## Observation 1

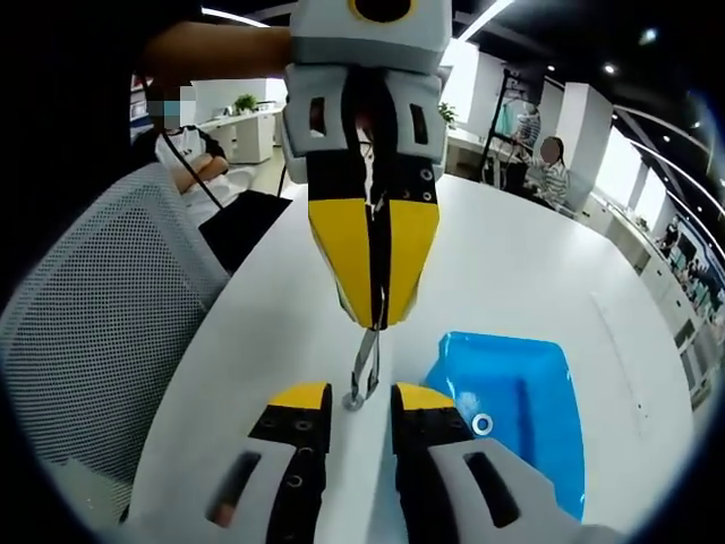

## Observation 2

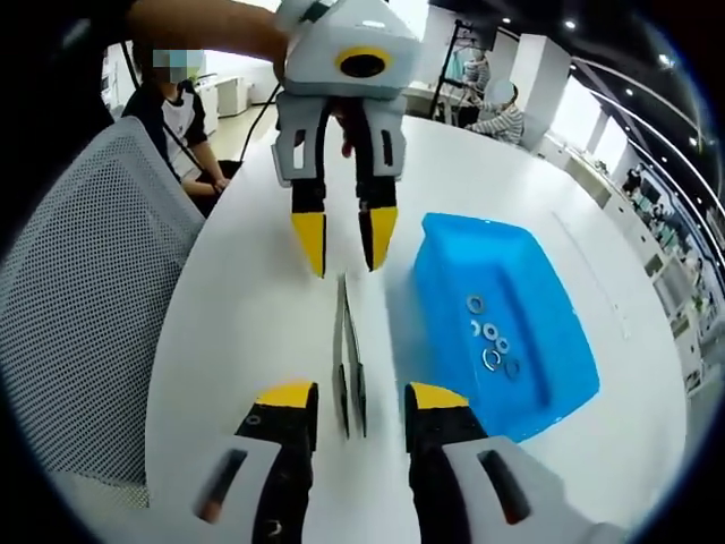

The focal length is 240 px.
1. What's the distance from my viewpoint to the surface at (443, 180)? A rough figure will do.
Looks like 0.34 meters.
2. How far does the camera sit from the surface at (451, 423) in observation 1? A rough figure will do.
About 0.07 meters.
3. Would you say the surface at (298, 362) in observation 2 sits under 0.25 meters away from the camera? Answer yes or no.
Yes.
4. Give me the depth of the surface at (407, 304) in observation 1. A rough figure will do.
I'd say 0.09 meters.
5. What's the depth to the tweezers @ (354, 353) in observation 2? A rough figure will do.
Around 0.16 meters.
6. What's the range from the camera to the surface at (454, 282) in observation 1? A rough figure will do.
It's 0.28 meters away.
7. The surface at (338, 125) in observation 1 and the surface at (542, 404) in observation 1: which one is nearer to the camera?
Should be the surface at (338, 125) in observation 1.
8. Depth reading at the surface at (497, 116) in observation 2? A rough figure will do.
Close to 1.51 meters.
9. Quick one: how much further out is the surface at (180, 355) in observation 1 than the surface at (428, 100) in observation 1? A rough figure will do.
Close to 0.09 meters.
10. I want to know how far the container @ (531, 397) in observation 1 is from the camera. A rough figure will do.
It's about 0.16 meters away.
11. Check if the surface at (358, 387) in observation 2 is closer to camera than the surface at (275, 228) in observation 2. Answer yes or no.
Yes.
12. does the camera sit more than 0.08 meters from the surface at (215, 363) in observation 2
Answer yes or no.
Yes.
